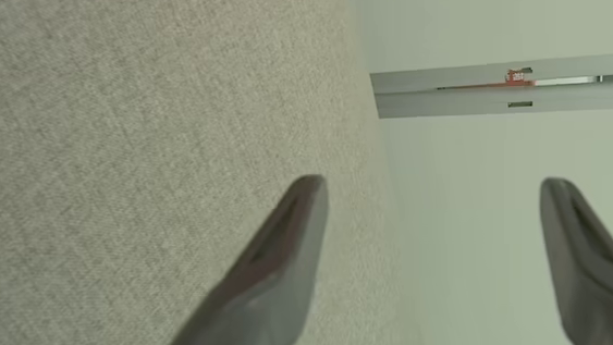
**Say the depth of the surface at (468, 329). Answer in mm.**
993 mm

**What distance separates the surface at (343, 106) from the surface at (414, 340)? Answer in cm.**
27.0 cm

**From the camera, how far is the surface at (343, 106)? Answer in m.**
0.351 m

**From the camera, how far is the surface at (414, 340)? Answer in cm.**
50.6 cm

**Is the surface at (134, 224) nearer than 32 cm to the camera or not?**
Yes

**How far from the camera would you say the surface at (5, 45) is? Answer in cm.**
15.1 cm

